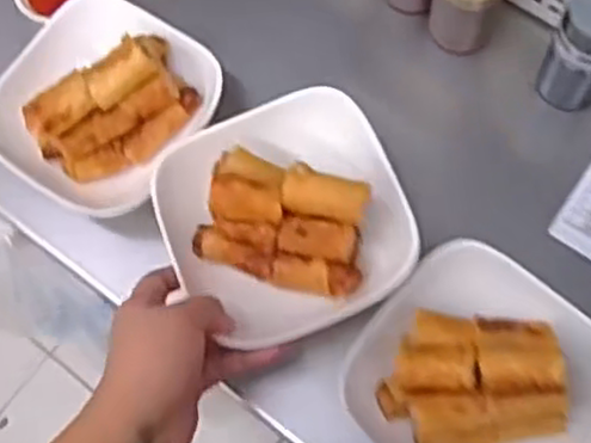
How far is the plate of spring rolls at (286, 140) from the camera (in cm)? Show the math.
Edge pixels: (171, 266), (395, 171)
True size: about 15.4 cm
Size in the image = sqrt((395 - 171)^2 + (266 - 171)^2) = 243 px
Focal length: about 840 px
Distance from the camera = focal length * true size / size in the image = 840 * 15.4 / 243 = 53.2 cm
